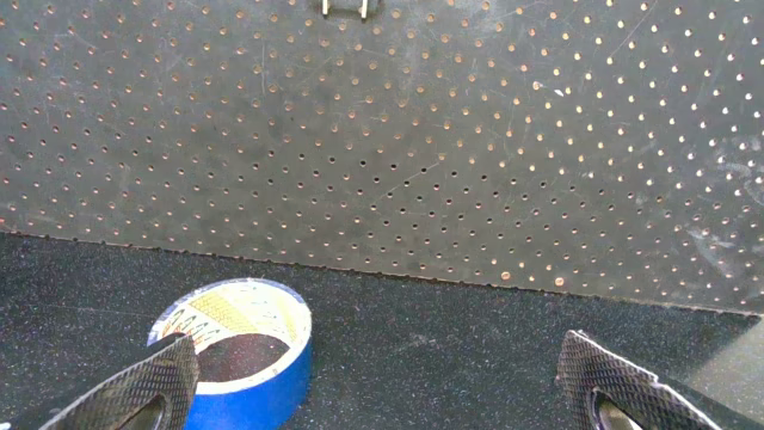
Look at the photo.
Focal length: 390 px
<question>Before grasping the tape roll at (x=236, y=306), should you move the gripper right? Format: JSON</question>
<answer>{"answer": false}</answer>
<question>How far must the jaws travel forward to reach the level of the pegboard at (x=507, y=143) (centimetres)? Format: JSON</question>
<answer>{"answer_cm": 24.8}</answer>
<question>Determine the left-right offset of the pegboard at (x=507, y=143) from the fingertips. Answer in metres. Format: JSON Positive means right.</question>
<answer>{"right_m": 0.103}</answer>
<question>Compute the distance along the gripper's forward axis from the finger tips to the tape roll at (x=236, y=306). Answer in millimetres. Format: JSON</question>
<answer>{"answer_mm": 132}</answer>
